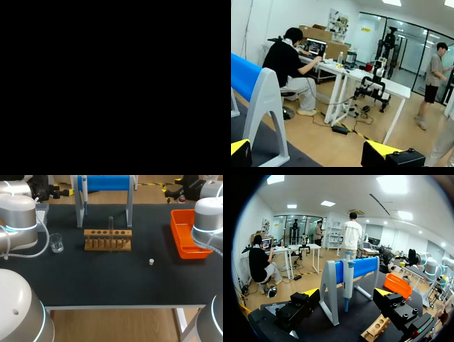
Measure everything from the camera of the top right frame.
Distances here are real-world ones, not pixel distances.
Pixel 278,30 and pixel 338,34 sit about 2.4 meters from each other.
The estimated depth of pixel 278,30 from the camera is 2.8 meters.
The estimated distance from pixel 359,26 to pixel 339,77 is 4.7 meters.
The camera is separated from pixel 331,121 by 2.1 meters.
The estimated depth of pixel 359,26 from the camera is 5.9 meters.
